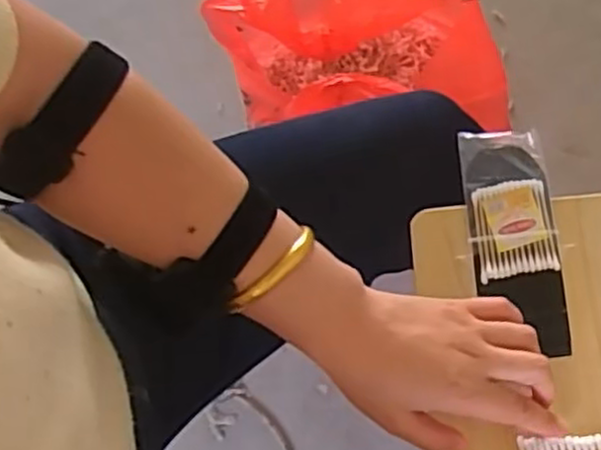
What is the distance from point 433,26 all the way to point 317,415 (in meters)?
0.583

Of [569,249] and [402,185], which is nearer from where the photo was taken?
[569,249]

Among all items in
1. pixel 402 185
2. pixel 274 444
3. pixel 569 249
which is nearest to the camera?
pixel 569 249

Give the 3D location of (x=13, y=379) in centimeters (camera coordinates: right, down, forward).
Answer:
(-8.3, 4.6, 24.7)

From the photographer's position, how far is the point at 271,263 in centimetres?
41.6

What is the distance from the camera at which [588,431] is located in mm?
462

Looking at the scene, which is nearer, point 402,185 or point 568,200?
point 568,200

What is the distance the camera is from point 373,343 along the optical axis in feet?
1.409

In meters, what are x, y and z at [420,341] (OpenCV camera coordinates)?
(0.074, 0.071, 0.438)

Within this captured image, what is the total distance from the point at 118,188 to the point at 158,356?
20.5 cm

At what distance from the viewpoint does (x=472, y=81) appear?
3.290 ft

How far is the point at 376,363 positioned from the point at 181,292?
0.168 meters

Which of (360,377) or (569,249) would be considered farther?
(569,249)

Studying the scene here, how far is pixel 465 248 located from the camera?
529mm

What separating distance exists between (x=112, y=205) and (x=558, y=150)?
865 millimetres

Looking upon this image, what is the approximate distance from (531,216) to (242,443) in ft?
2.087

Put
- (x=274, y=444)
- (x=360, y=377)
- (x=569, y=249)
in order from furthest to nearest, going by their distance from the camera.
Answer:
1. (x=274, y=444)
2. (x=569, y=249)
3. (x=360, y=377)

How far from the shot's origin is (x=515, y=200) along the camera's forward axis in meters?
0.528

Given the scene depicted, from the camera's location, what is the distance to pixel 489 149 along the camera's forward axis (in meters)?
0.547

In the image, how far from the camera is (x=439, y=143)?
2.054 feet

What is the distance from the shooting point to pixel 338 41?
91.8cm

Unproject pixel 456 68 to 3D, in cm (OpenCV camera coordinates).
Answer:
(22.1, -22.2, 99.5)

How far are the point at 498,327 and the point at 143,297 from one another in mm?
243
